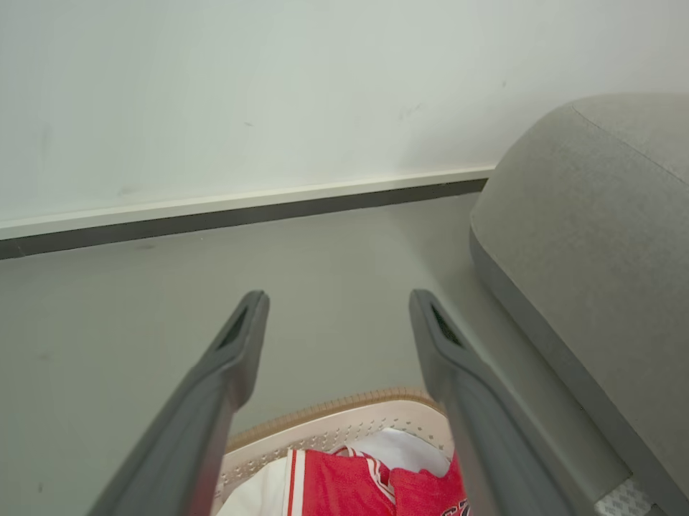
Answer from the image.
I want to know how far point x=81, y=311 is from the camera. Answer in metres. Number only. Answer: 0.501
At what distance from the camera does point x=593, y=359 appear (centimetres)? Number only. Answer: 42.8
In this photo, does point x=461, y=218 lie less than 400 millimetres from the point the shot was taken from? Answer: No.
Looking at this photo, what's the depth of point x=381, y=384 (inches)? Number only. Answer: 19.5
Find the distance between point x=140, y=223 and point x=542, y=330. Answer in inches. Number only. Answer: 26.0
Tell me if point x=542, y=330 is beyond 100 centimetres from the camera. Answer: No.
